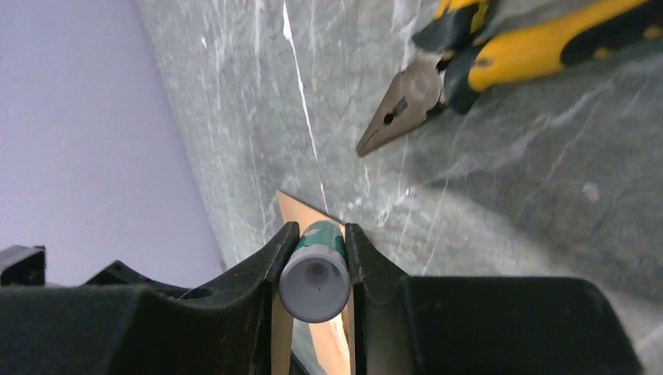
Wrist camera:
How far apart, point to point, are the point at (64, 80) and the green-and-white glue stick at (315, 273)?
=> 0.658m
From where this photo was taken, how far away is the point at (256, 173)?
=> 0.354m
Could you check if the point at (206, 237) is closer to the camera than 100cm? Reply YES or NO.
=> YES
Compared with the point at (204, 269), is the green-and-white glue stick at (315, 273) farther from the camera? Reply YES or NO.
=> NO
